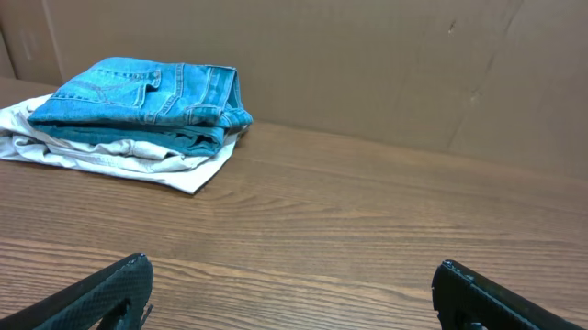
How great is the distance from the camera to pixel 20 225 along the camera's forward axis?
11.30 inches

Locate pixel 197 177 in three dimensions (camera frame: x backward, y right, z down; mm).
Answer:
(-385, -127, 15)

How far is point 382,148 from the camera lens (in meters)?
0.60

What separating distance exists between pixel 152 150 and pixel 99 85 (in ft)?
0.51

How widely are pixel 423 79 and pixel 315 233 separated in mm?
393

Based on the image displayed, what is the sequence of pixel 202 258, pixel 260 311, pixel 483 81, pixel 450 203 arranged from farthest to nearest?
pixel 483 81, pixel 450 203, pixel 202 258, pixel 260 311

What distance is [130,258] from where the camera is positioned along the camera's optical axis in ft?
0.28

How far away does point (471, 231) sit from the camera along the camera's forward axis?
41.8 centimetres

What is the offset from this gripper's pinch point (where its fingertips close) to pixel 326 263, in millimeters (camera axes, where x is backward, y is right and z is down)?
(-225, 34, 71)

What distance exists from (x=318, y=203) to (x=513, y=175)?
1.533ft

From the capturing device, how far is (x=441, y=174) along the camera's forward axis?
556 mm

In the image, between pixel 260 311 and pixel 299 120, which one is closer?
pixel 260 311

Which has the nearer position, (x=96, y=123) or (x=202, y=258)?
(x=202, y=258)

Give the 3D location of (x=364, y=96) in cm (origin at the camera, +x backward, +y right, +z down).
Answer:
(-58.8, 13.5, -13.7)

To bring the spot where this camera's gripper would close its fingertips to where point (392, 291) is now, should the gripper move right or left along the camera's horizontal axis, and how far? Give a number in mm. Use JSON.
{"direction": "right", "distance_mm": 100}

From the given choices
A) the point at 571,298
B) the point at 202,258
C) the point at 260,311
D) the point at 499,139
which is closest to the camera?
the point at 260,311

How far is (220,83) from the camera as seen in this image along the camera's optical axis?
0.50 meters

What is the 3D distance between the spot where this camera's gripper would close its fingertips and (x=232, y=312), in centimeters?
19.1

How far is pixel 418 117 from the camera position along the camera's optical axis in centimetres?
60.9

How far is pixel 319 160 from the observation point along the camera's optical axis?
1.683 ft

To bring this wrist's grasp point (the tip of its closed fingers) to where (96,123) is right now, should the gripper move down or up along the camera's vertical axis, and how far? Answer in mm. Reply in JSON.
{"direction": "up", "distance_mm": 87}

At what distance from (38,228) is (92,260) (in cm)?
7.4

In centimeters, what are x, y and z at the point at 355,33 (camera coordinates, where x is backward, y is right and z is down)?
(-52.8, 10.5, -23.6)

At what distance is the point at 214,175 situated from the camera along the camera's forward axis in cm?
41.8

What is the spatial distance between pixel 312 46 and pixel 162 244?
418 millimetres

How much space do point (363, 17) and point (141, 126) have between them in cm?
40.0

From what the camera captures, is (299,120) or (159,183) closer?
(159,183)
